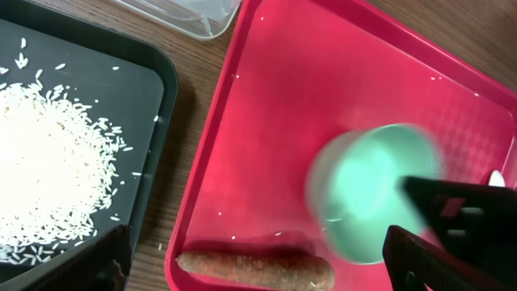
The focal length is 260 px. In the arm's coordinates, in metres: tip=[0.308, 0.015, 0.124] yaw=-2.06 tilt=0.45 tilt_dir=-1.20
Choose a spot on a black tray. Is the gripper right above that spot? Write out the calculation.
Black tray: at (135, 90)
Going straight down, the gripper lands at: (209, 167)
Gap right in the image ≈ -0.055 m
Gap up in the image ≈ 0.063 m
Image right, in the arm's axes = (cos(yaw), sin(yaw)) = (cos(-2.06), sin(-2.06)) = (-0.470, -0.883)
Image up, in the arm's axes = (-sin(yaw), cos(yaw)) = (0.883, -0.470)
Move = gap right · image right + gap up · image up = -0.055 · (-0.470, -0.883) + 0.063 · (0.883, -0.470) = (0.081, 0.019) m
Target = tip + move = (0.308, 0.015) + (0.081, 0.019) = (0.389, 0.034) m
Distance to move = √(0.081² + 0.019²) = 0.083 m
Lined up (within 0.02 m)? 0.083 ≥ 0.02, so no
